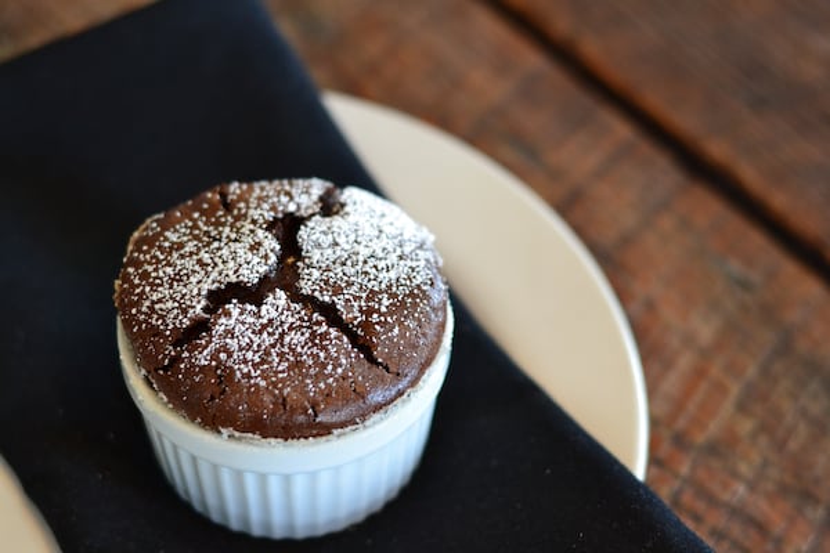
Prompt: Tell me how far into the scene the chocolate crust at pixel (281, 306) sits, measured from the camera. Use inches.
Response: Around 14.0 in

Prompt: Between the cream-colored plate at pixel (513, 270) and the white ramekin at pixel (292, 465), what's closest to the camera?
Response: The white ramekin

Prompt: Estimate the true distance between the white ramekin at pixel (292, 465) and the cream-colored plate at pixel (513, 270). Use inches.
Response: Around 4.3 in

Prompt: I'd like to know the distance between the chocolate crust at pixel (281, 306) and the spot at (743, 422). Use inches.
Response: Around 6.5 in

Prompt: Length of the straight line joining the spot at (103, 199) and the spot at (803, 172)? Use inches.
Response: Around 10.0 in

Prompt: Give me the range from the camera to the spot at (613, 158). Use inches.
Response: Around 20.0 in

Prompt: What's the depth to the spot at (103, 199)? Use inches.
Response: Around 16.5 in

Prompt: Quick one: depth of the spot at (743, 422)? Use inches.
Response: Around 17.3 in

